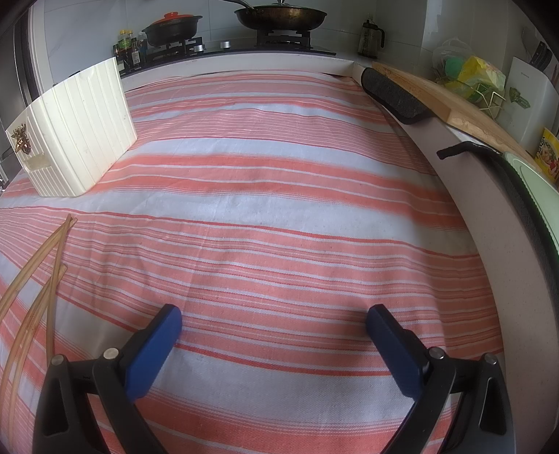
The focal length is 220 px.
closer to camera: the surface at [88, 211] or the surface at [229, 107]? the surface at [88, 211]
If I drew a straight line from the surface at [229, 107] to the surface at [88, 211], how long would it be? 223 millimeters
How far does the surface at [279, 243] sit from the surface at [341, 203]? 57 millimeters
